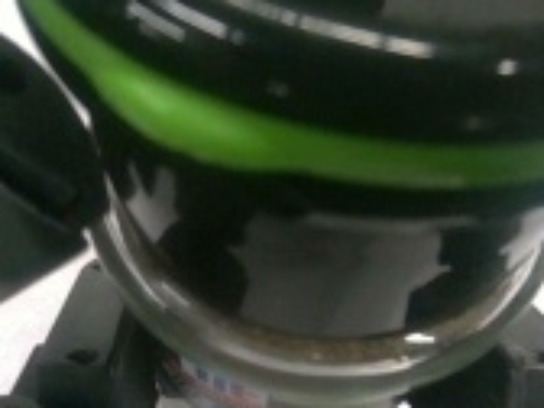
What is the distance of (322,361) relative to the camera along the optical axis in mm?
51

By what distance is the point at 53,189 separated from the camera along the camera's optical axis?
5.9 centimetres

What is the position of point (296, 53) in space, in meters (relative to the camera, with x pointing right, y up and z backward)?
(0.001, 0.006, -0.030)

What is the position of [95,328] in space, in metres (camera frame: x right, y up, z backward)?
(-0.020, -0.014, -0.077)

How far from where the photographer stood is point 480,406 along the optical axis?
7.7cm

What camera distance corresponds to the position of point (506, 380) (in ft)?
0.234

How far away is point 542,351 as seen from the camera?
74mm

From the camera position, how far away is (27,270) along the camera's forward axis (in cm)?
6.1

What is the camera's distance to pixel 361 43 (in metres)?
0.030

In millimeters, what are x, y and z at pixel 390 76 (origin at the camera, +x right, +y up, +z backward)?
(5, 5, -30)

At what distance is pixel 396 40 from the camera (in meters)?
0.030

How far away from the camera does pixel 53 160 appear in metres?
0.061
